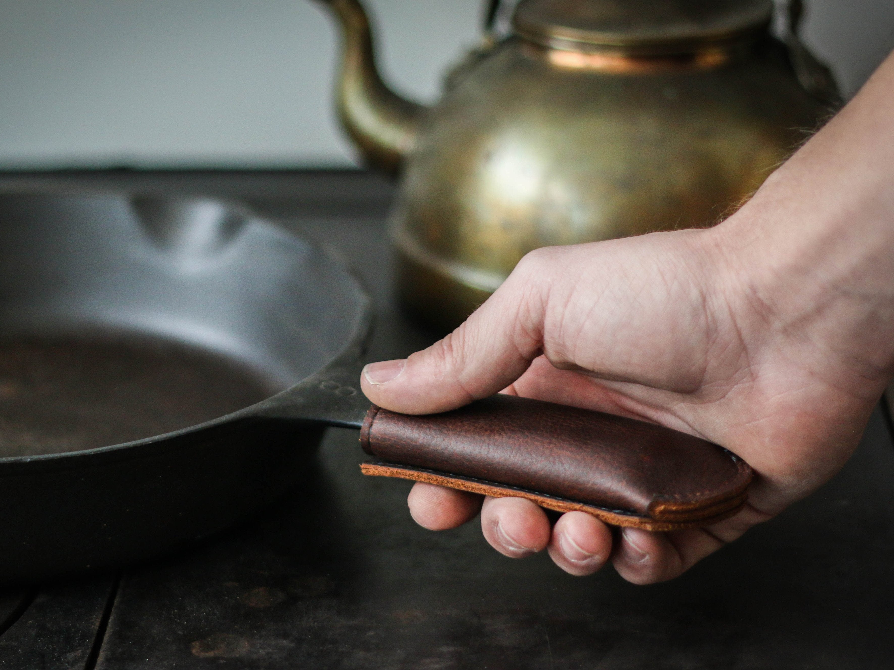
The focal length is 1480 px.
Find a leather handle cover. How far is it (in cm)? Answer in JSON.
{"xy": [562, 460], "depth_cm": 47.0}
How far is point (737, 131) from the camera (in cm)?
62.8
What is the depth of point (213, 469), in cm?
49.7
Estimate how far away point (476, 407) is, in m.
0.50
